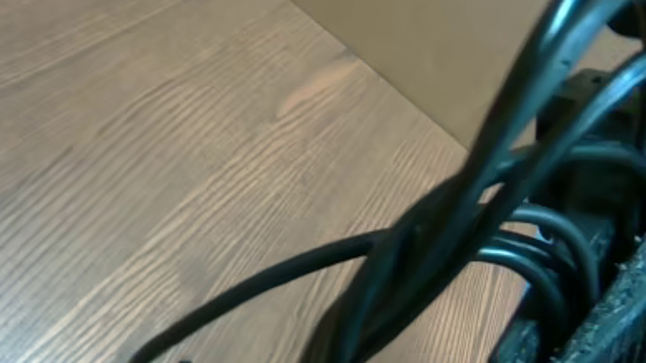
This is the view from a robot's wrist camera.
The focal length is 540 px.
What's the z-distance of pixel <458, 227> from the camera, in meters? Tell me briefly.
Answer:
The z-distance from the camera to pixel <458, 227> is 0.094 m.
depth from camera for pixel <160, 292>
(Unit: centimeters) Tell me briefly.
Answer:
From the lens, pixel <160, 292> is about 49.1 cm away.
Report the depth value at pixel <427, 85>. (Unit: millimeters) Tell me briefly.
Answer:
Pixel <427, 85> is at a depth of 890 mm.
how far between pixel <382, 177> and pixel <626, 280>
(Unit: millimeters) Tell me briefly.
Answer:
Pixel <382, 177> and pixel <626, 280> are 643 mm apart.
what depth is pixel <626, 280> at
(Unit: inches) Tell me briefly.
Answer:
Measured from the camera, pixel <626, 280> is 4.7 in away.
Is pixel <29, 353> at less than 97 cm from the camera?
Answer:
Yes.
